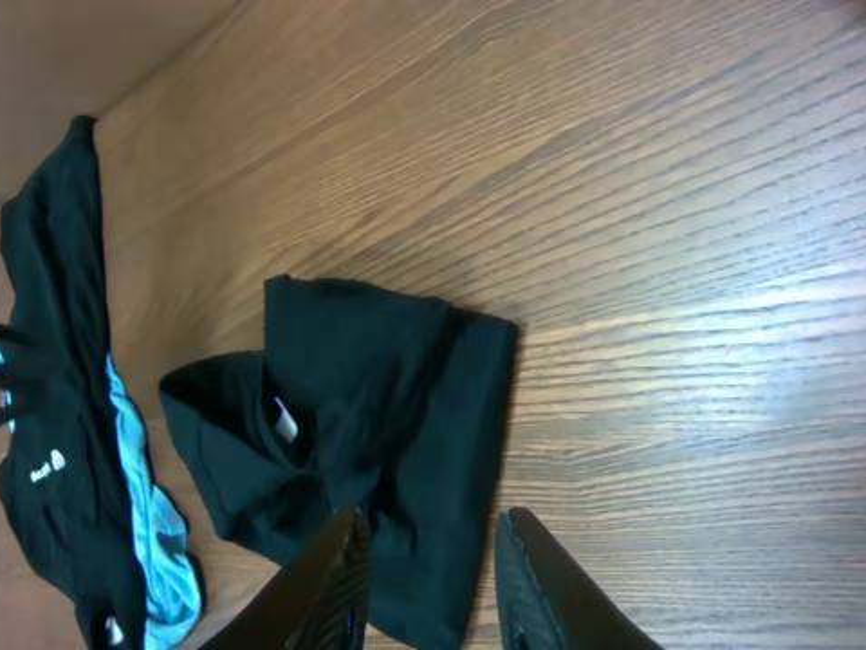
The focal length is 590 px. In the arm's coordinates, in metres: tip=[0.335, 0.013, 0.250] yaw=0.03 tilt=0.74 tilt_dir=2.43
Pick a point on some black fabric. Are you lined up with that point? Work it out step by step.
Black fabric: at (385, 363)
Where the gripper would land if lowered vertically: (705, 406)
Error right in the picture ≈ -0.192 m
Error up in the picture ≈ 0.021 m
Picture right, in the arm's axes = (cos(yaw), sin(yaw)) = (cos(0.03), sin(0.03)) = (1.000, 0.030)
Picture up, in the arm's axes = (-sin(yaw), cos(yaw)) = (-0.030, 1.000)
Move = error right × picture right + error up × picture up = -0.192 × (1.000, 0.030) + 0.021 × (-0.030, 1.000) = (-0.193, 0.015) m
Target = tip + move = (0.335, 0.013) + (-0.193, 0.015) = (0.142, 0.028) m
Distance to move = √((-0.193)² + 0.015²) = 0.194 m
Lined up (within 0.02 m)? 0.194 ≥ 0.02, so no
